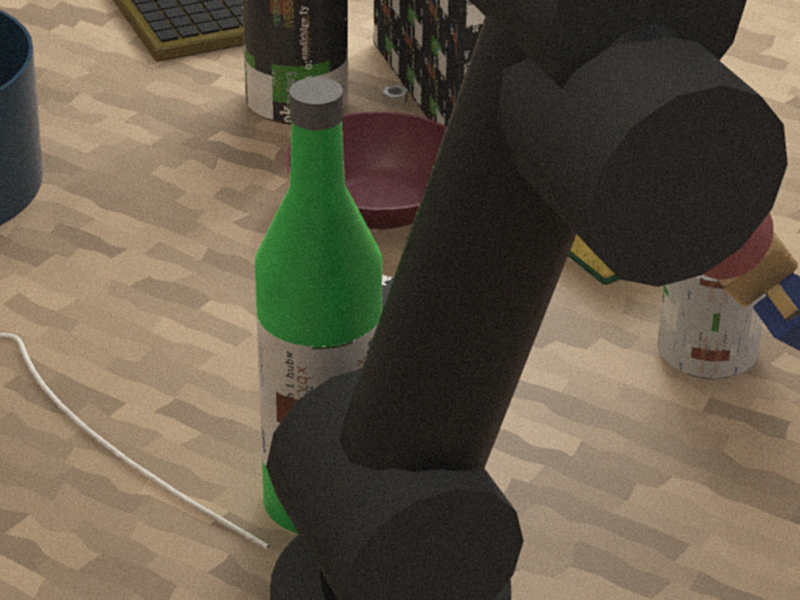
[request] Checking: how far is the bottle at column 312, row 273 from my camera right now, in m? Digits only.
[reply] 1.15
[request] Checking: how far is the nut at column 395, row 96 from my camera right now, in m? Digits only.
[reply] 1.70
[request] Checking: how far is pixel column 611, row 566 from my camera right now, in m? Digits only.
[reply] 1.24
[request] Checking: how far is pixel column 79, row 44 from my camera right now, in m? Digits only.
[reply] 1.79
[request] Checking: how far is pixel column 328, row 395 from my camera right now, in m? Digits only.
[reply] 1.14
[request] Checking: how far is pixel column 291, row 2 from my camera right now, in m? Digits only.
[reply] 1.60
[request] Depth to pixel column 355, row 465, please. In m, please. Digits only.
[reply] 1.10
[request] what depth is pixel column 96, row 261 at
In m, please. Digits only.
[reply] 1.51
